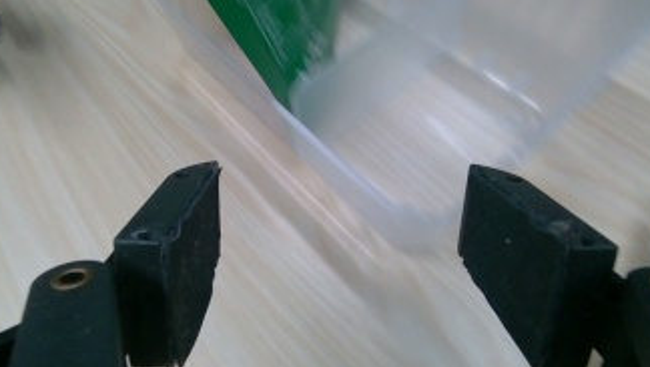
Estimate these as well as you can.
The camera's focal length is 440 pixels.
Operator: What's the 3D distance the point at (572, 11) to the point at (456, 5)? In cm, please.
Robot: 6.1 centimetres
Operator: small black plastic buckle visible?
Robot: Nope
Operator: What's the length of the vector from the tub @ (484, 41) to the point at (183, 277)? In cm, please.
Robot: 24.8 centimetres
